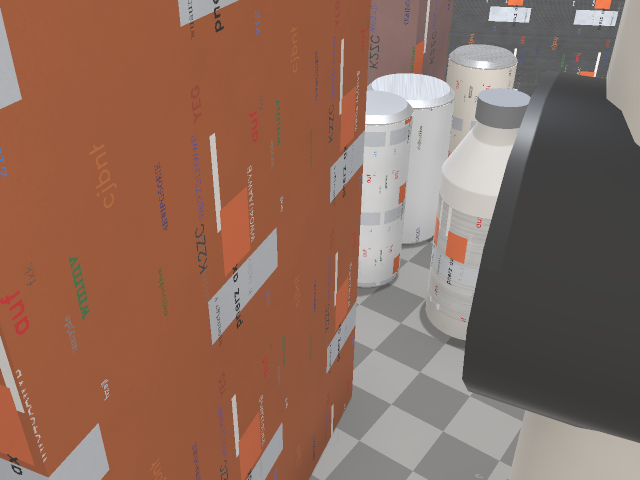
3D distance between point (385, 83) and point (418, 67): 2.5 inches.
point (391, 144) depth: 17.1 inches.
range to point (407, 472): 14.2 inches.
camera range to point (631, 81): 6.2 inches.
